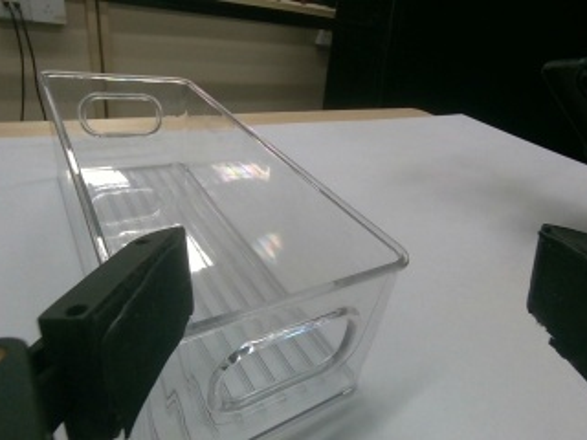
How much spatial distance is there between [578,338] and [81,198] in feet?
0.503

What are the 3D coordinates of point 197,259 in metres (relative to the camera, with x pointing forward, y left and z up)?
(0.251, 0.059, -0.024)

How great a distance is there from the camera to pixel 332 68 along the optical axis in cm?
146.8

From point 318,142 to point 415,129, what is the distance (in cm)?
19.8

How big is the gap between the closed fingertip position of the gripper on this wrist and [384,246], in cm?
4.6

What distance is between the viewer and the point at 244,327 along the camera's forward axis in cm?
11.7

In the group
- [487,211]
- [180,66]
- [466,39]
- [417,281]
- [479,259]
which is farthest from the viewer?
[180,66]

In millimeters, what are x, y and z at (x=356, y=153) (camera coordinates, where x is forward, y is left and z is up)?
(453, -73, 77)

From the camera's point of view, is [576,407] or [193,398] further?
[576,407]

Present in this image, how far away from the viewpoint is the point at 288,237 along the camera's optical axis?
0.220 metres

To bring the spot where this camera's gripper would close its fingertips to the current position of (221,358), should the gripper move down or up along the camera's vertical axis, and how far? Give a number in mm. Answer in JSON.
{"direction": "down", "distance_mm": 33}

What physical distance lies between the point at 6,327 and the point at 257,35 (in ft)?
5.537

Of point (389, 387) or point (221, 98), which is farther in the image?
point (221, 98)

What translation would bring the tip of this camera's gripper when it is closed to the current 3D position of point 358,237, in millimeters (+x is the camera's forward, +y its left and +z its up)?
(55, -10, 0)

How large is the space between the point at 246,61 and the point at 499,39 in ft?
3.256

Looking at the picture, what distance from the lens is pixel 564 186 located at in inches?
18.54

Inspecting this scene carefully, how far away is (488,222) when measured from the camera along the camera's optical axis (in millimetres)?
354

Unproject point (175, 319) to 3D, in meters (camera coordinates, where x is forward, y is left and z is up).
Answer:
(0.087, 0.025, -0.021)

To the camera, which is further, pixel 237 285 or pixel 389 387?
pixel 237 285

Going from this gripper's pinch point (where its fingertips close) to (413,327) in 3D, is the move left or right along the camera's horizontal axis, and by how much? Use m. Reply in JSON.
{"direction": "right", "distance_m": 0.051}

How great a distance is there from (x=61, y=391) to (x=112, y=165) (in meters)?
0.302

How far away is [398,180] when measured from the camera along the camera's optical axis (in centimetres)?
40.6

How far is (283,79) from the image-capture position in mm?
1859

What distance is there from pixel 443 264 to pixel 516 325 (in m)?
0.063

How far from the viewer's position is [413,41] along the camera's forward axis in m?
1.453

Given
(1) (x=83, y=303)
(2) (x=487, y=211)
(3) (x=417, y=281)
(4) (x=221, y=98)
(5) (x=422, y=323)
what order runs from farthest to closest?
(4) (x=221, y=98) > (2) (x=487, y=211) > (3) (x=417, y=281) > (5) (x=422, y=323) > (1) (x=83, y=303)

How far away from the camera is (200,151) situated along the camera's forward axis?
312 mm
